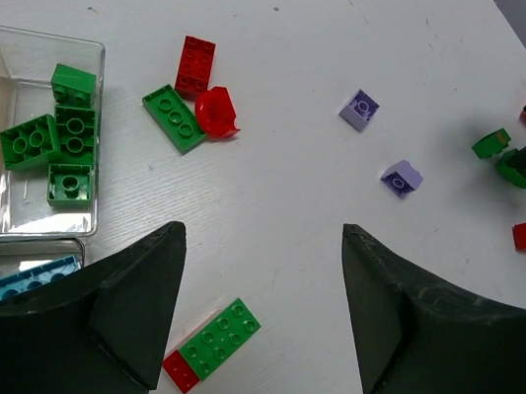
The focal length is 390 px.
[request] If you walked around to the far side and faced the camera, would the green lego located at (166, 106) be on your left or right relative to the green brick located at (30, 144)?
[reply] Left
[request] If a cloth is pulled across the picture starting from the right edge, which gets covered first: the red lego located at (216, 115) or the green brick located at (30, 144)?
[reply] The red lego
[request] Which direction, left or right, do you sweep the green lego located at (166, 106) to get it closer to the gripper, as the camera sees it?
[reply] Right
